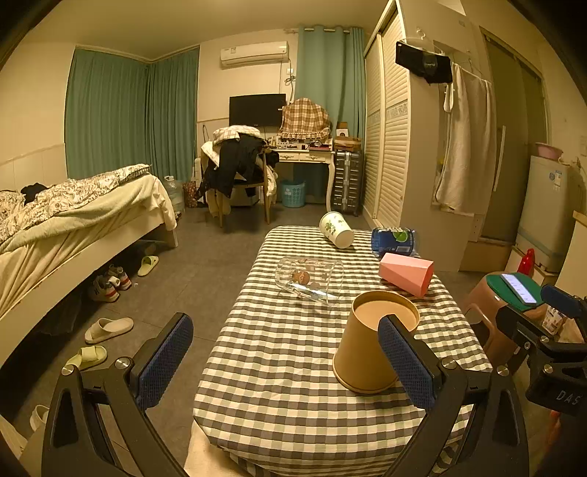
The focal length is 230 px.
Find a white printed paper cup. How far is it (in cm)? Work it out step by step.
Pixel: (335, 227)
Opposite edges: (326, 237), (347, 223)
Size in the image = sqrt((347 - 326)^2 + (237 - 223)^2) = 25 px
Real size: about 6.0 cm
Distance = focal length * real size / size in the image = 230 * 6.0 / 25 = 55.2 cm
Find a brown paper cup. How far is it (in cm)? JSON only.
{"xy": [361, 366], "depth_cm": 19.5}
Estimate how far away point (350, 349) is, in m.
0.21
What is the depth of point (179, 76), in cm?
233.8
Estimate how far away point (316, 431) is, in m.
0.16
